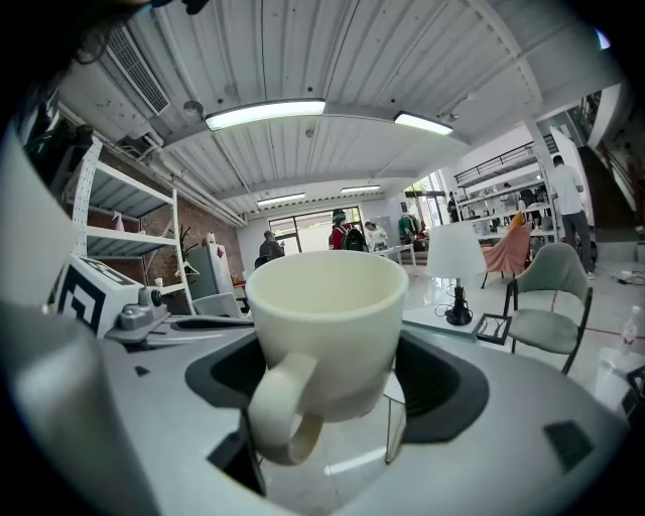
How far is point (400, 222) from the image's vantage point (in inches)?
203.42

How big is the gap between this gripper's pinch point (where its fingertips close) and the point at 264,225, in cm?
508.1

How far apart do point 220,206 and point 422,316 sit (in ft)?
12.525

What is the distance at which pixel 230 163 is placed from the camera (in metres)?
2.171

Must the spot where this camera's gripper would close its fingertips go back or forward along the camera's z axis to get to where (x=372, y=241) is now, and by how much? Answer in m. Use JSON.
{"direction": "forward", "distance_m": 3.318}

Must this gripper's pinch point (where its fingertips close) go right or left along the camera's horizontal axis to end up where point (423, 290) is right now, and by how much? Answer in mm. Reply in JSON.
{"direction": "right", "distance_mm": 1694}

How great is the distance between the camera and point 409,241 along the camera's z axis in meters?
5.028

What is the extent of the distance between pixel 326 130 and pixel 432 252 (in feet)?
8.274

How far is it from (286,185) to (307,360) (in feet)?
12.106

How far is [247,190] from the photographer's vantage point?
3.076 metres

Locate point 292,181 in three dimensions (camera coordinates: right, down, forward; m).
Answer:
(-0.775, -1.727, 3.242)

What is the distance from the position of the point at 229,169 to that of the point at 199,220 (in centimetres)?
121.0

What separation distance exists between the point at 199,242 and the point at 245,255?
2166 mm

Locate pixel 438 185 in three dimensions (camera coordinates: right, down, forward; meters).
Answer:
(4.328, -2.748, 4.778)

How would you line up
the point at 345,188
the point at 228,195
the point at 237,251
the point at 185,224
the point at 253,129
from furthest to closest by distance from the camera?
the point at 237,251 → the point at 345,188 → the point at 228,195 → the point at 185,224 → the point at 253,129

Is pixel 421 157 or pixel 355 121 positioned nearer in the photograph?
pixel 355 121

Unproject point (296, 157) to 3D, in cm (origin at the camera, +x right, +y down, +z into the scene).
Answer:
(-56.7, -189.5, 257.5)

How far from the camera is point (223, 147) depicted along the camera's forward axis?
1.720 meters

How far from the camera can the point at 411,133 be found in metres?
2.178

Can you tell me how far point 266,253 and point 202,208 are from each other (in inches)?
71.20

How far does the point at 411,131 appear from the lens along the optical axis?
2122mm

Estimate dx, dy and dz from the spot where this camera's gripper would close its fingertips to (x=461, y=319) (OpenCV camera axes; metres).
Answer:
(0.486, 0.172, 0.308)

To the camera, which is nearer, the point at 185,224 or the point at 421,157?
the point at 185,224

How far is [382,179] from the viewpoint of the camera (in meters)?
4.196

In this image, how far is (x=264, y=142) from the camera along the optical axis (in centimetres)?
195.4

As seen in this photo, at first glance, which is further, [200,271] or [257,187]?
[257,187]

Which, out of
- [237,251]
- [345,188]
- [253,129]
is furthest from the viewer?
[237,251]
